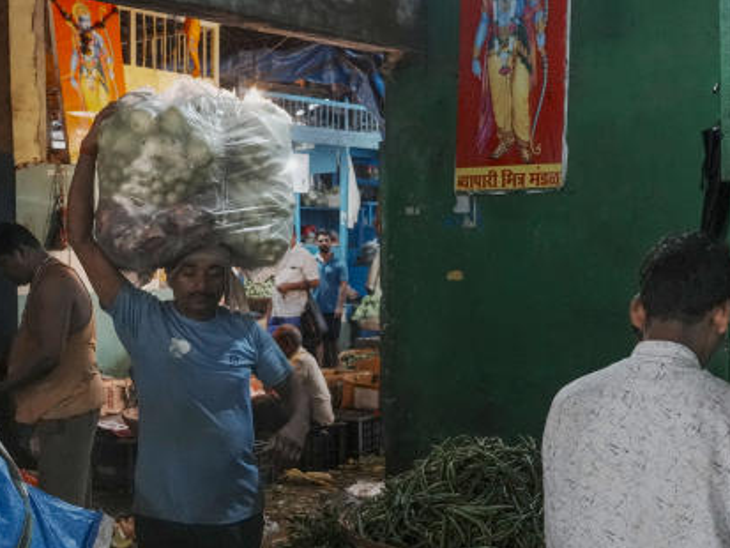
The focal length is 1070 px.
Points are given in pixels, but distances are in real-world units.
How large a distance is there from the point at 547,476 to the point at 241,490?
5.14 feet

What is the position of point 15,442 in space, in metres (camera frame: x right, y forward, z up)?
(-2.96, 9.18, -1.44)

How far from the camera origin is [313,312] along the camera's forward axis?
14079 millimetres

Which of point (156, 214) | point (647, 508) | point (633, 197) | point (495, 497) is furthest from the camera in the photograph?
point (633, 197)

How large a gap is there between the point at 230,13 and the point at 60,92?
5.12 metres

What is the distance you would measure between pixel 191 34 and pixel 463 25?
4.96 m

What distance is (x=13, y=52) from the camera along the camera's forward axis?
427 inches

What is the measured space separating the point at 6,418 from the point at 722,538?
25.0ft

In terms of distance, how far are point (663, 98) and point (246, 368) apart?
3.15 m

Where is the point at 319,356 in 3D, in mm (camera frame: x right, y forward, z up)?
(-611, 14479, -1116)

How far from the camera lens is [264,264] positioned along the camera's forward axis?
13.5 ft

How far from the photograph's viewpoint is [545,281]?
6.52m

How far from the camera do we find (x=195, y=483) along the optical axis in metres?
3.77

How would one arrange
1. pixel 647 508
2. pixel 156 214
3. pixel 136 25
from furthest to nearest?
1. pixel 136 25
2. pixel 156 214
3. pixel 647 508

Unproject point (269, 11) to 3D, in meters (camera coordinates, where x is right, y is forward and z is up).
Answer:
(-0.52, 6.05, 1.44)

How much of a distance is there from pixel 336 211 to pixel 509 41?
1307 cm

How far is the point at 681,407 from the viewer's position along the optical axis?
234cm

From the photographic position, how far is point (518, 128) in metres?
6.59

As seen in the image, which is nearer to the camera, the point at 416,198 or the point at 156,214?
the point at 156,214

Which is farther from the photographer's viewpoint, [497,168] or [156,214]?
[497,168]

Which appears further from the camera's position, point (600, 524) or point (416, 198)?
point (416, 198)

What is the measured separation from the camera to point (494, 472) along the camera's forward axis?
3.34 meters

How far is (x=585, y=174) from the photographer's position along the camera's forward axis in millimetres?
6302
